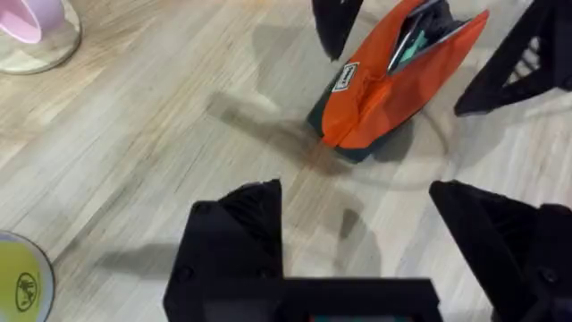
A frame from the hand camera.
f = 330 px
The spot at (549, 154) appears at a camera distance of 16.2 inches.
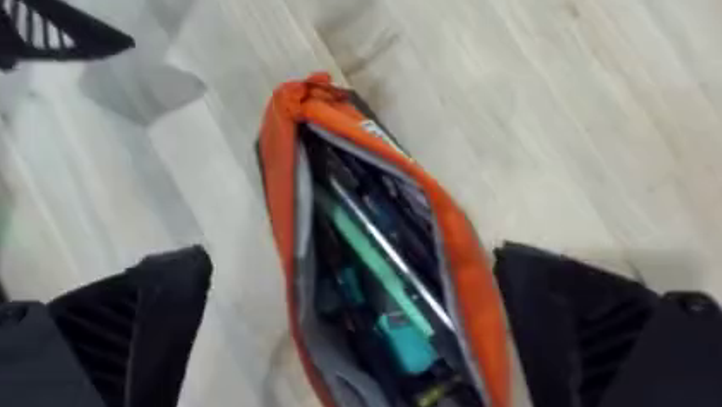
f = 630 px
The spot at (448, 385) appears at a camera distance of 14.7 inches.
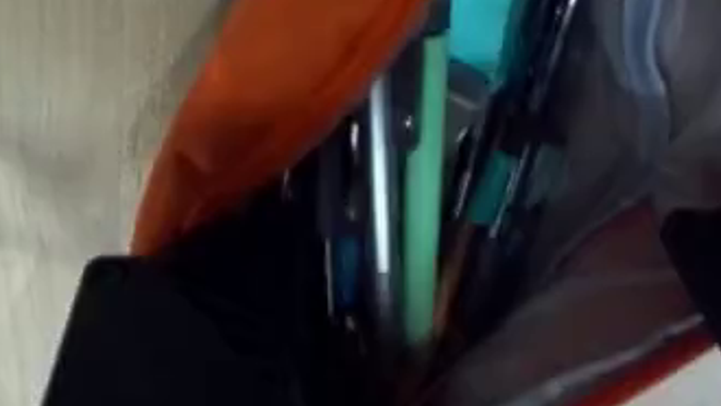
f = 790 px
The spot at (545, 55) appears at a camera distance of 8.5 inches.
